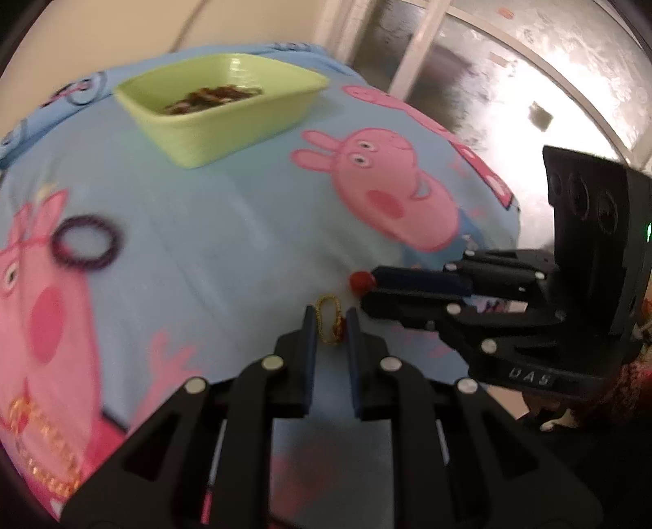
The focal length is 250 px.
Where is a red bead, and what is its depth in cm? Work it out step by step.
Location: (359, 282)
Edge pixels: (351, 289), (371, 273)
Apparent size = √((371 - 351)² + (289 - 273)²) = 26 px
True size ≈ 1.5 cm
Depth = focal length · true size / apparent size = 250 · 1.5 / 26 = 14.4 cm
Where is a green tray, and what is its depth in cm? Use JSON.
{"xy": [220, 110], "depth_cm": 12.1}
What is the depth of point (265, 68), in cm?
22.4
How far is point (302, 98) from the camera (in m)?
0.182
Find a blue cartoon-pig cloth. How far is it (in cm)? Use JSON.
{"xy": [245, 228], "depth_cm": 14.8}
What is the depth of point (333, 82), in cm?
35.6
